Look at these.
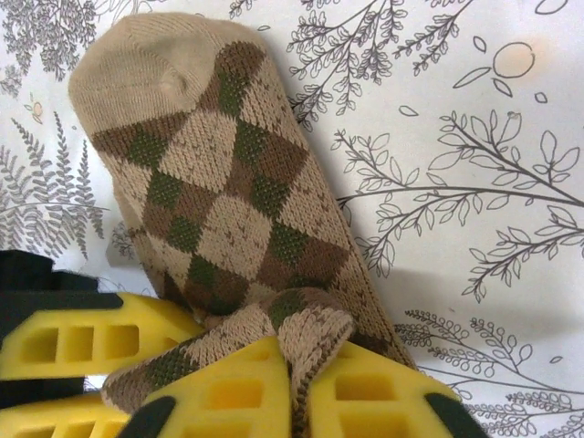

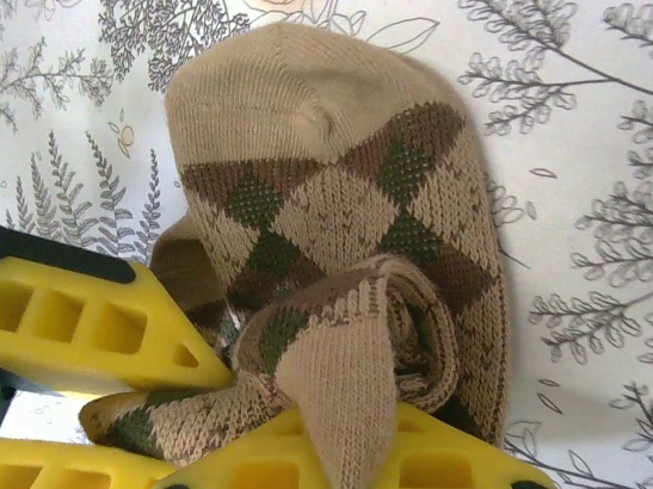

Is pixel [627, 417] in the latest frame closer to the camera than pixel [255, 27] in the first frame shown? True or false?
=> True
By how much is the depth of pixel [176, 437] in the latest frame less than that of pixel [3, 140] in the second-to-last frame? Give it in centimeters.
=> 12.2 cm
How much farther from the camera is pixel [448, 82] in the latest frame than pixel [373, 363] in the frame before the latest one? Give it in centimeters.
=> 3.2 cm
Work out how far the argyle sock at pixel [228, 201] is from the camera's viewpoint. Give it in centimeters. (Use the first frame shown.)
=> 11.6 cm
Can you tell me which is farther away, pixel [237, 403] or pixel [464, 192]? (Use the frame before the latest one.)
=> Pixel [464, 192]
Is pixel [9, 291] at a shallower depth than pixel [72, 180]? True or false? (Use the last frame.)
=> True
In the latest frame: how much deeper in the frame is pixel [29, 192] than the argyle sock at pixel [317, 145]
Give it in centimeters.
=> 11.1 cm
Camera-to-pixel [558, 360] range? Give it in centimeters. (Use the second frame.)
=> 9.5 cm
